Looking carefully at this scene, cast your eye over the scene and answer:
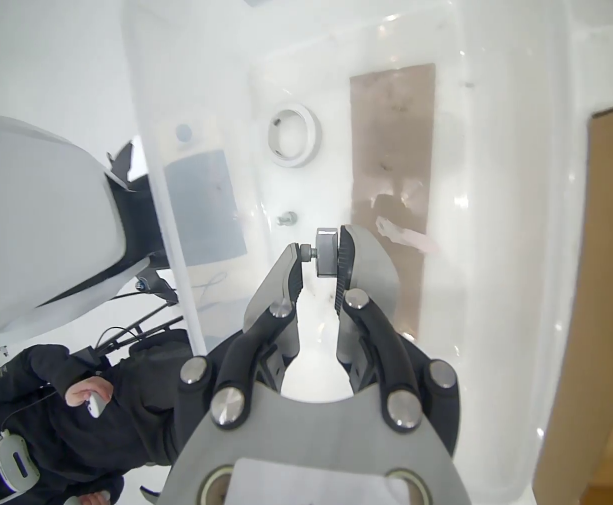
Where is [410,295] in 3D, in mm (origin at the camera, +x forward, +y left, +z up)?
(199, -89, -36)

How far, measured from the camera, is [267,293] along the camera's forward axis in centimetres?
10.1

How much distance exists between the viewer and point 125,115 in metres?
1.16

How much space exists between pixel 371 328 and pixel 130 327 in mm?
1279

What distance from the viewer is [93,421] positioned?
2.261 ft

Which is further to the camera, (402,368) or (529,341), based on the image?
(529,341)

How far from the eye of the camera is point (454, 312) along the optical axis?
190mm

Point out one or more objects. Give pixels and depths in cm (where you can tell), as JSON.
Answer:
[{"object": "white ring", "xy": [293, 135]}, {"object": "small screw", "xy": [287, 219], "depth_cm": 21.3}, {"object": "small metal stud", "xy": [327, 259], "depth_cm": 12.7}, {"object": "clear tub", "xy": [515, 272]}]

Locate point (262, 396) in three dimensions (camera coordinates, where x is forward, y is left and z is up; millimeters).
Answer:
(63, 11, -38)

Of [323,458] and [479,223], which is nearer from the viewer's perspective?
[323,458]

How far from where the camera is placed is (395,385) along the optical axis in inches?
2.48

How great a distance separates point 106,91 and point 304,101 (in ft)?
5.28

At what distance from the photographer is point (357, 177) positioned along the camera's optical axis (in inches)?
7.47

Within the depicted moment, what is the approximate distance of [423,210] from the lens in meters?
0.18

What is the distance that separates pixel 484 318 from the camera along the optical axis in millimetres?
183

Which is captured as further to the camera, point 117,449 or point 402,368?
point 117,449

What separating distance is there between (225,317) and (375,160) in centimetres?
17.7

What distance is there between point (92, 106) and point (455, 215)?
183.6cm
